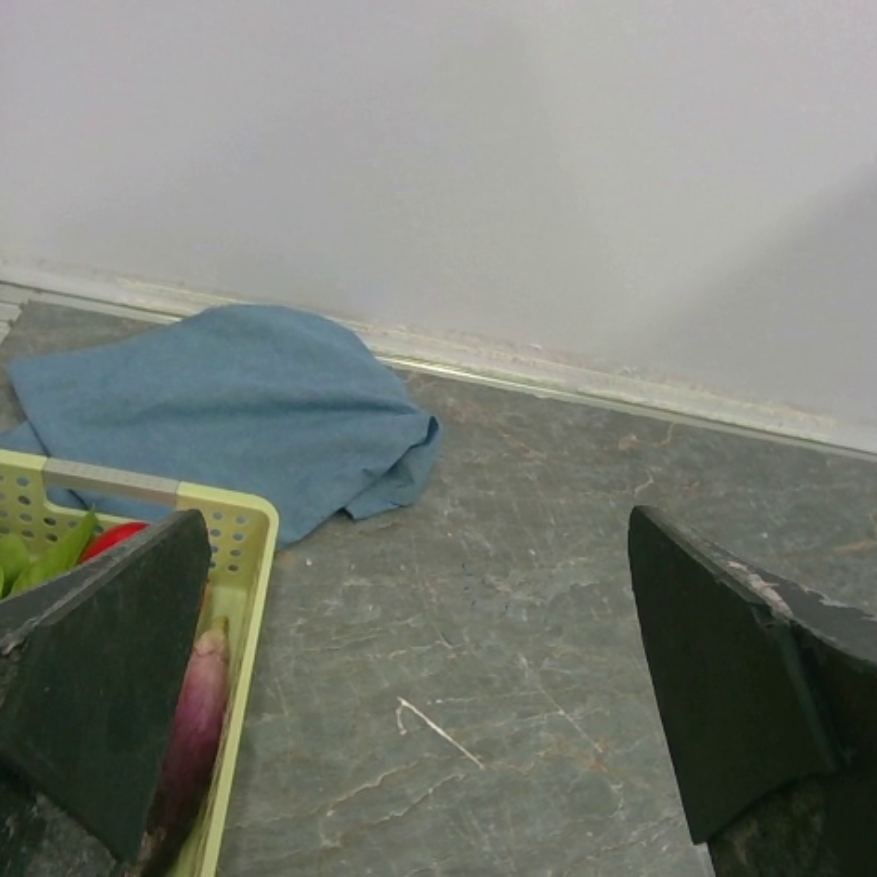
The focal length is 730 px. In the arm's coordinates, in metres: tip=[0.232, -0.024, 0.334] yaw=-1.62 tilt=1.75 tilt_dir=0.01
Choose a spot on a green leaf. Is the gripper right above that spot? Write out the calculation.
Green leaf: pixel (65, 550)
Spot straight below the gripper: below the picture
Gap right in the picture ~ -0.143 m
Gap up in the picture ~ 0.178 m
Picture right, in the arm's axes = (cos(yaw), sin(yaw)) = (cos(-1.62), sin(-1.62)) = (-0.049, -0.999)
Picture up, in the arm's axes = (-sin(yaw), cos(yaw)) = (0.999, -0.049)
Move = gap right * picture right + gap up * picture up = -0.143 * (-0.049, -0.999) + 0.178 * (0.999, -0.049) = (0.185, 0.134) m
Goal = tip + move = (0.232, -0.024) + (0.185, 0.134) = (0.417, 0.110) m
Length of the move = sqrt(0.185**2 + 0.134**2) = 0.228 m
Lined up (within 0.02 m)? 0.228 >= 0.02, so no
